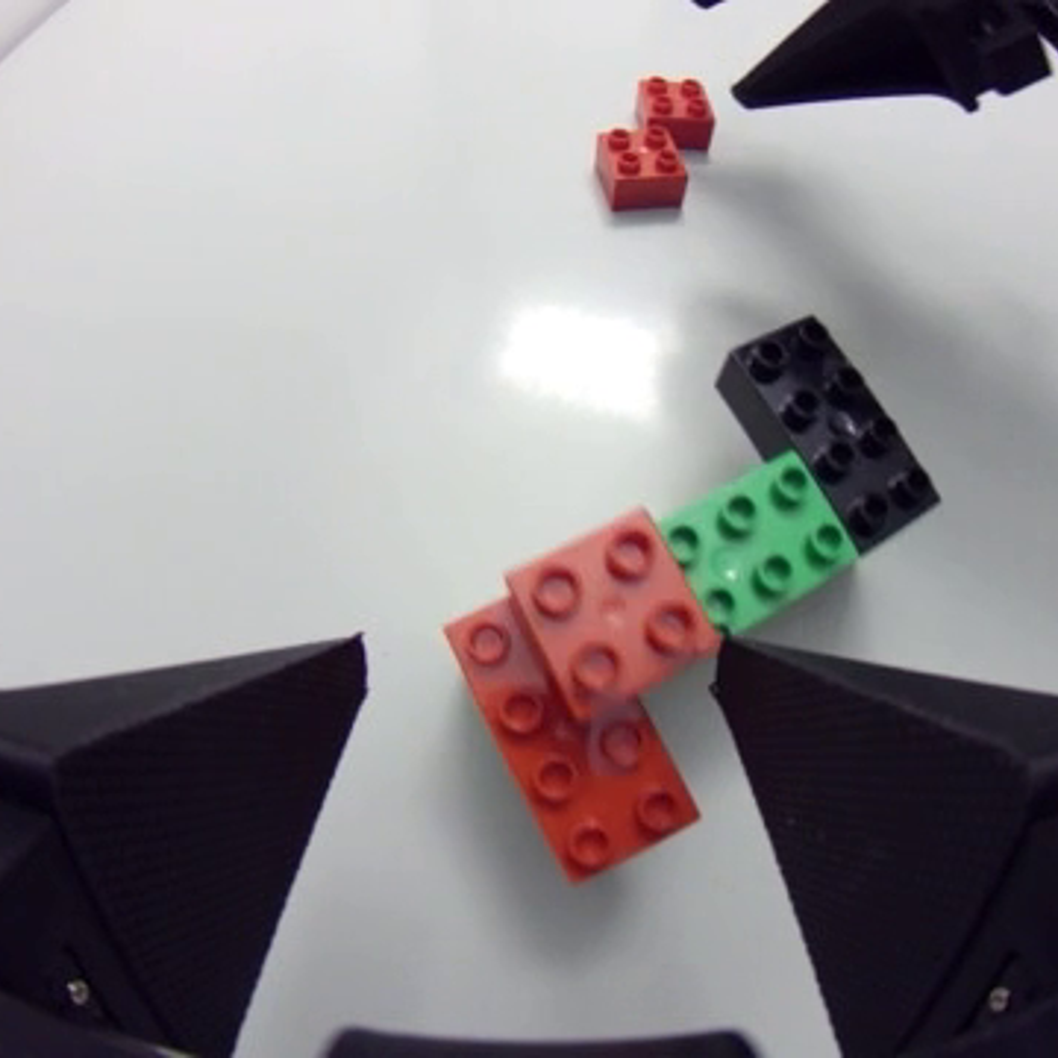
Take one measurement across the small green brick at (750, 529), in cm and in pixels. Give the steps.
True size ≈ 3.0 cm
Opposite edges: (726, 484), (790, 600)
Apparent size = sqrt((790 - 726)^2 + (600 - 484)^2) = 132 px
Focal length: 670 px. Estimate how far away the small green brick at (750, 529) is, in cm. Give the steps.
Distance from the camera = focal length * true size / apparent size = 670 * 3.0 / 132 = 15.2 cm
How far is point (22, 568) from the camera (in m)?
0.20
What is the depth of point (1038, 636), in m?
0.19
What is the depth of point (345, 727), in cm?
10.5
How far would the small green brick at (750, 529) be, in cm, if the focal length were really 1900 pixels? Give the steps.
Distance from the camera = focal length * true size / apparent size = 1900 * 3.0 / 132 = 43.2 cm
